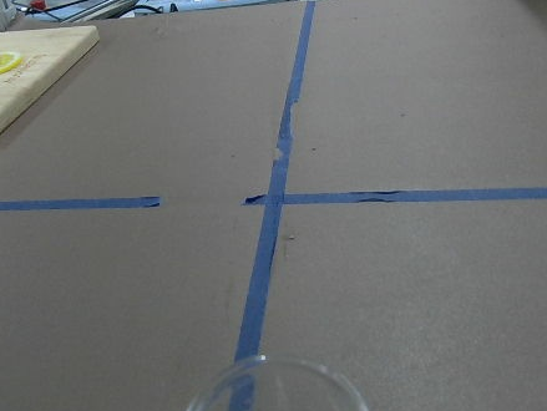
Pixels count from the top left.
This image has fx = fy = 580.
[INFO] the spot at pixel column 142, row 28 camera depth: 653 mm
[INFO] 3D distance between the spot at pixel column 380, row 360 and the spot at pixel column 46, row 364: 147 mm
[INFO] the spot at pixel column 112, row 402 observed depth: 236 mm
[INFO] less depth (the spot at pixel column 380, row 360 vs the spot at pixel column 390, row 216): the spot at pixel column 380, row 360
[INFO] the spot at pixel column 327, row 244 z-depth: 307 mm
[INFO] range to the spot at pixel column 0, row 141: 449 mm
[INFO] range the spot at pixel column 142, row 28 to the spot at pixel column 112, row 402: 513 mm
[INFO] camera range to the spot at pixel column 46, row 364: 256 mm
